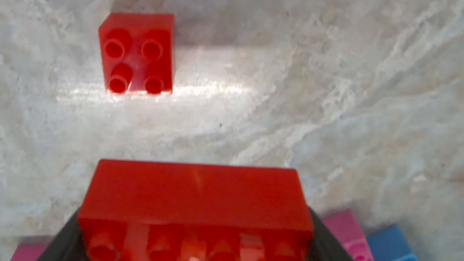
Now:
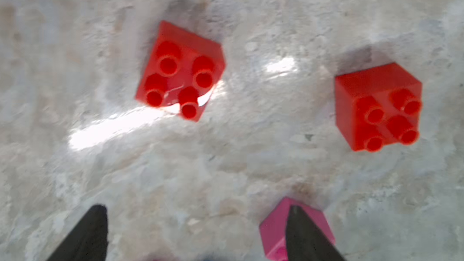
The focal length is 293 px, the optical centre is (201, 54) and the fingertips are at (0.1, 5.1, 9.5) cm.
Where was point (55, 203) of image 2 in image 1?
[312, 112]
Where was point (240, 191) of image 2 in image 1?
out of view
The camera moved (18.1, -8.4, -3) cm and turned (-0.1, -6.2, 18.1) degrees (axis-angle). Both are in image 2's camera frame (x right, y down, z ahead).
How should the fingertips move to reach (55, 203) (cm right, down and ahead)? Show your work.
Match in image 1: (312, 112)
Lens distortion: small
Corrected for the turn = (312, 112) rotated by (0.1, 6.2, -18.1) degrees = (363, 70)
Shift in x = 363 − 55 = 308 px
Pixels from centre = 363 − 201 = 162 px
Depth = (focal length × move right − pixels from centre × move ahead) / shift = (293 × 18.1 − 162 × (-3)) / 308 = (5303.3 − (-486)) / 308 = 5789.3 / 308 = 18.8 cm
Right of the camera ≈ -9.4 cm
Down from the camera ≈ 8.9 cm
From the fingertips = (right, down, depth) − fingertips = (-9.4, 8.9, 18.8) − (0.1, 5.1, 9.5) = (-9.5, 3.8, 9.3) cm
Is that point where the fingertips would close? no
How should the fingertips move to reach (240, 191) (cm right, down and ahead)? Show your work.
Match in image 1: out of view, so can't triangulate
Depth ≈ 19.0 cm
Right of the camera ≈ 2.5 cm
Down from the camera ≈ 8.3 cm
From the fingertips = (right, down, depth) − fingertips = (2.5, 8.3, 19.0) − (0.1, 5.1, 9.5) = (2.4, 3.2, 9.5) cm
Is that point where the fingertips would close? no
